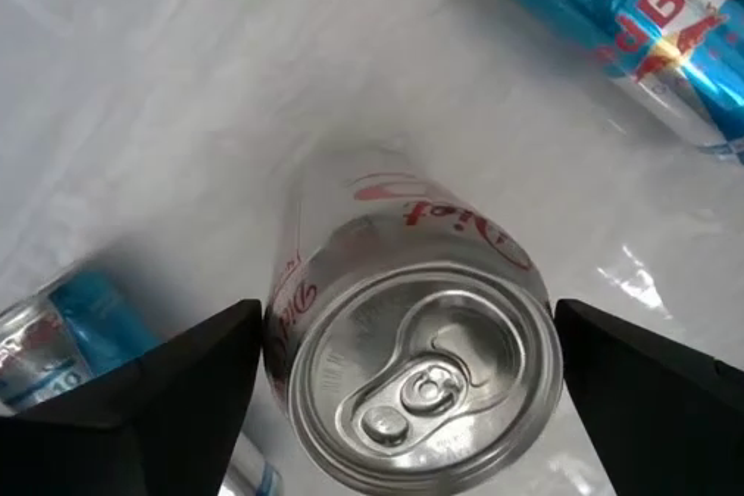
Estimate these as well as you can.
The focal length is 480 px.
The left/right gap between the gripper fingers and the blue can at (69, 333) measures 108 millimeters left.
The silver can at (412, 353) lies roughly 23 millimeters from the fingertips.
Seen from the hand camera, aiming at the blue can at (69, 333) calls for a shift down.
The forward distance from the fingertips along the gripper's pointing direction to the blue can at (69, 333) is 41 millimeters.
